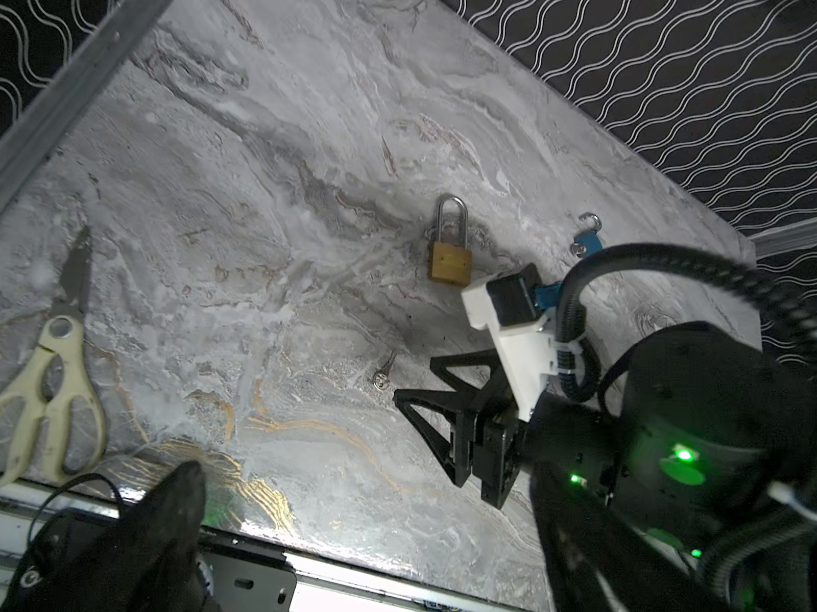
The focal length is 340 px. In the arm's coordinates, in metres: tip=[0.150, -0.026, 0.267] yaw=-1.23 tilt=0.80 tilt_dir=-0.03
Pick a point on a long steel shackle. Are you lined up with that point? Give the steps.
Long steel shackle: at (439, 222)
Spot straight below the gripper: (271, 414)
Offset right in the picture ≈ 0.196 m
Offset up in the picture ≈ 0.217 m
Picture right, in the arm's axes = (cos(yaw), sin(yaw)) = (cos(-1.23), sin(-1.23)) = (0.334, -0.942)
Picture up, in the arm's axes = (-sin(yaw), cos(yaw)) = (0.942, 0.334)
Move = offset right × picture right + offset up × picture up = 0.196 × (0.334, -0.942) + 0.217 × (0.942, 0.334) = (0.270, -0.112) m
New position = tip + move = (0.150, -0.026) + (0.270, -0.112) = (0.420, -0.138) m
Distance to move = √(0.270² + (-0.112)²) = 0.292 m
Lined up (within 0.02 m)? 0.292 ≥ 0.02, so no
